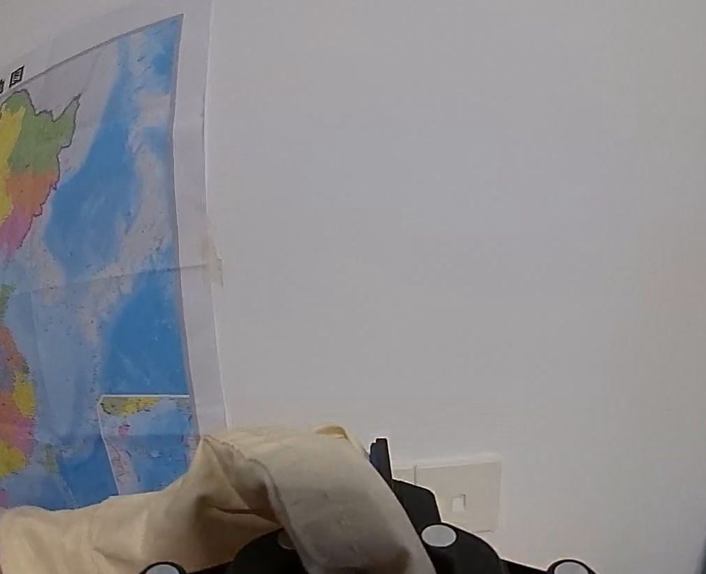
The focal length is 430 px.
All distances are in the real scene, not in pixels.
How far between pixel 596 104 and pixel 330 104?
0.227 m

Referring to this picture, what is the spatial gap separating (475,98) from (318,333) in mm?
237

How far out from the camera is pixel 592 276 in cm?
31.6

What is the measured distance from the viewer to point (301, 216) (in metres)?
0.353

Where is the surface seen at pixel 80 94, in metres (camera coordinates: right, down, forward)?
(-0.315, -0.240, 0.397)

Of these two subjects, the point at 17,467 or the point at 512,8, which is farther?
the point at 17,467

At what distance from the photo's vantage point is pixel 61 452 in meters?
0.415

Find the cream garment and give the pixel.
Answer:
[330, 523]

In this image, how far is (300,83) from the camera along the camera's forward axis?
34.8 cm

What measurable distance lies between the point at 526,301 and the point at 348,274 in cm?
14.4

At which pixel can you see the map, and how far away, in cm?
(37, 286), 41.5 cm

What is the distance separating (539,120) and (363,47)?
6.30 inches

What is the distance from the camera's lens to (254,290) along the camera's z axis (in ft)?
1.192

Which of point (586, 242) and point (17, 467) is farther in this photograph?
point (17, 467)

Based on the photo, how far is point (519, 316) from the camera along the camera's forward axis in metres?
0.327

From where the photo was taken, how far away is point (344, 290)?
350mm

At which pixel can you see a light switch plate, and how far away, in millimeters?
[459, 488], 341 millimeters

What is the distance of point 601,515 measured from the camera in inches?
12.54

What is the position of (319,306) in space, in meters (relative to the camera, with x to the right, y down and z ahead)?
(-0.028, 0.016, 0.354)
